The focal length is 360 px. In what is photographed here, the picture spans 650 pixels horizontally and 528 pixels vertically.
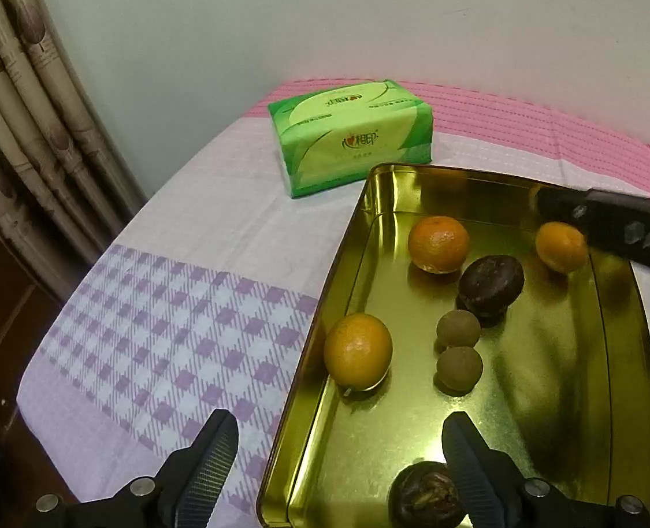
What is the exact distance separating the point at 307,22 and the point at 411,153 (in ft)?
1.071

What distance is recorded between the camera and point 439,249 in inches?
8.19

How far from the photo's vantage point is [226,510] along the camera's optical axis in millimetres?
153

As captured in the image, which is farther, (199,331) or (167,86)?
(167,86)

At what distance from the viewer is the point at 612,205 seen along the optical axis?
0.253 ft

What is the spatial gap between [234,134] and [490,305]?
14.86 inches

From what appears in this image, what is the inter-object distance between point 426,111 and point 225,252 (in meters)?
0.204

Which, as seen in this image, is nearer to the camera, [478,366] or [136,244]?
[478,366]

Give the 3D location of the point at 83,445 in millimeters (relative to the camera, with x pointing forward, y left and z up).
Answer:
(189, 178, -122)

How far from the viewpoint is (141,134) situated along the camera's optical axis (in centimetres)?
80.9

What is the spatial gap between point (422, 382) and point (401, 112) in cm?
21.4

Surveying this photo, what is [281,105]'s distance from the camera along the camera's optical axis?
0.313 meters

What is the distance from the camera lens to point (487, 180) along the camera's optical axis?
0.224m

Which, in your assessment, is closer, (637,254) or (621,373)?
(637,254)

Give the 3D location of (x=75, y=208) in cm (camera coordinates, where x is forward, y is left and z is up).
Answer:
(82.1, 69.9, 18.8)

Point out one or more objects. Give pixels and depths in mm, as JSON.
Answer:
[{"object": "dark wrinkled fruit", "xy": [424, 499], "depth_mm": 123}, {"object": "green tissue pack", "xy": [352, 138], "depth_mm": 279}, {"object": "dark round fruit", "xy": [490, 284], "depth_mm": 186}, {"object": "table", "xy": [164, 323], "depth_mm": 245}, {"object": "gold tray", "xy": [320, 393], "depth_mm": 178}]

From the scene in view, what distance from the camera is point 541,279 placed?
0.692 feet

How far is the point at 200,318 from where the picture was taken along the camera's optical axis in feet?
0.791
